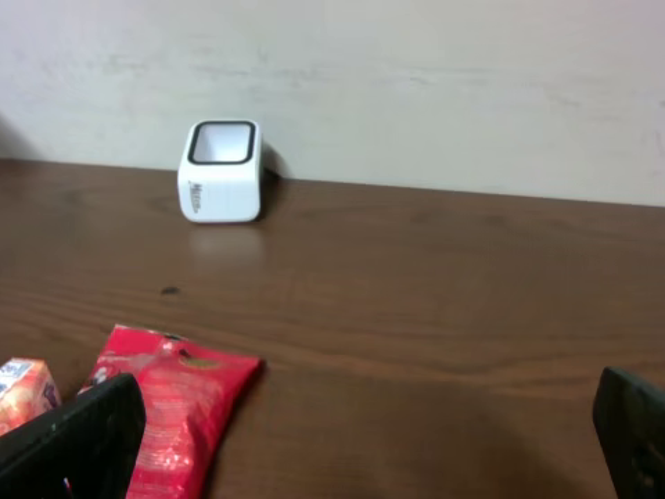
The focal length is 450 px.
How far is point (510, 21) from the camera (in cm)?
49.5
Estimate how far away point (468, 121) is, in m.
0.555
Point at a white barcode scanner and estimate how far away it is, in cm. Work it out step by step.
Pixel: (219, 171)
Edges: (178, 171), (261, 171)
Apparent size = 261 - 178 = 83 px
True size ≈ 8.8 cm
Distance from the camera = focal length · true size / apparent size = 450 · 8.8 / 83 = 47.7 cm
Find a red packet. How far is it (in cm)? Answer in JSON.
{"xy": [191, 379], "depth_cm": 26.8}
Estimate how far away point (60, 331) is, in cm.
35.1
